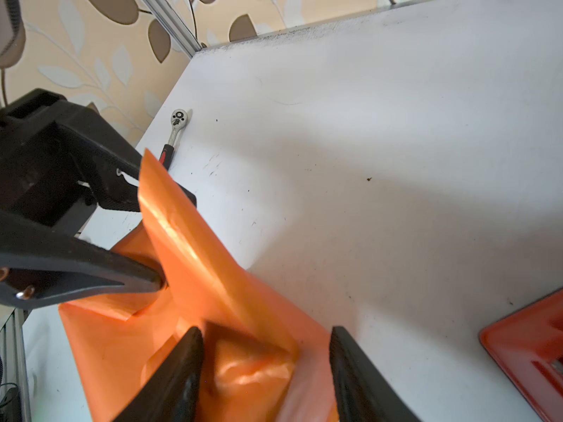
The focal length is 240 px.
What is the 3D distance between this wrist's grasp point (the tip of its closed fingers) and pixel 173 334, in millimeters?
55

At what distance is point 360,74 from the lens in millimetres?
292

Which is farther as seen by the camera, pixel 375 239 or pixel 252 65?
pixel 252 65

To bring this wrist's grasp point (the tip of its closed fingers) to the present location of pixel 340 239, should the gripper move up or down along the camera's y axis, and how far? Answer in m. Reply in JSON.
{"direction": "up", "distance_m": 0.024}

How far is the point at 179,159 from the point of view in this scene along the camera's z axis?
16.54 inches

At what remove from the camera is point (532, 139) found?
0.605ft

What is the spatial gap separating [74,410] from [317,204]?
40.9 centimetres

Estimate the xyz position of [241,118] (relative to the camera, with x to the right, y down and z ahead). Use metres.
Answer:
(-0.066, -0.140, 0.376)

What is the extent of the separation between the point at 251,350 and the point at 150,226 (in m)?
0.059

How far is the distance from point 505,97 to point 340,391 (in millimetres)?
256

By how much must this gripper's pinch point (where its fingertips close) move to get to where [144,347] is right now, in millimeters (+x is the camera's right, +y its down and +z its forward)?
(-66, 20, 28)

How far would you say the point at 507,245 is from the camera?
16.7cm

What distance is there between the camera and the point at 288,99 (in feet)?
1.113

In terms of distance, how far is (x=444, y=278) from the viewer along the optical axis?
17.6 cm

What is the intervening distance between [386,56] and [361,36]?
0.199 ft

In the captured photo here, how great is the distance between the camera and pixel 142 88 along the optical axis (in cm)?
58.3

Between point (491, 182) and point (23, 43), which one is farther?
point (23, 43)

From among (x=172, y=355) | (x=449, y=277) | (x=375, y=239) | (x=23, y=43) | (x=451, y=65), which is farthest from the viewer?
(x=23, y=43)

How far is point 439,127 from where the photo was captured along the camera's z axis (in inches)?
8.68

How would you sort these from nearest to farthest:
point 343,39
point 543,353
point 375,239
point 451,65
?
point 543,353 → point 375,239 → point 451,65 → point 343,39

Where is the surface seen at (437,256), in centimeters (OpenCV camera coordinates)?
(11.5, 3.2, 18.4)

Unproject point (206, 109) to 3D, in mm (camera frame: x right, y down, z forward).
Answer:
(-147, -184, 446)

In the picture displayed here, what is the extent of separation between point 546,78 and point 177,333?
312 mm

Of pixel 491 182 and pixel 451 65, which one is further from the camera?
pixel 451 65

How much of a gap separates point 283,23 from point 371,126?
326mm

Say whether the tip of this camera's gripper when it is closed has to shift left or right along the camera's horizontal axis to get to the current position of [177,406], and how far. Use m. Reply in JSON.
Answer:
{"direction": "left", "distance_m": 0.024}

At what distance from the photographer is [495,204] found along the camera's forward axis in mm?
179
